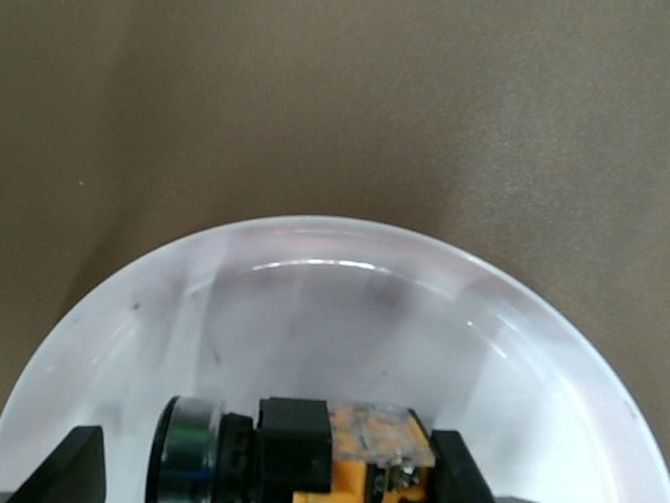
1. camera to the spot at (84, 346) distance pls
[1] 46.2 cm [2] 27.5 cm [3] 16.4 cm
3
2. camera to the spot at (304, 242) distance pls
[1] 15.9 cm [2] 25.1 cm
1
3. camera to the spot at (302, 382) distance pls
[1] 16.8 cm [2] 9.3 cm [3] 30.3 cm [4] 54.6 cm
1
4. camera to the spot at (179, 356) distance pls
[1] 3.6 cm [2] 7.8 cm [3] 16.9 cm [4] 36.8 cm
3
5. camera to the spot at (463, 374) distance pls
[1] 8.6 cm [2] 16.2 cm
2
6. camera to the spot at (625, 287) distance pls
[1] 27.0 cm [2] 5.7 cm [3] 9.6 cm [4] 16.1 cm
4
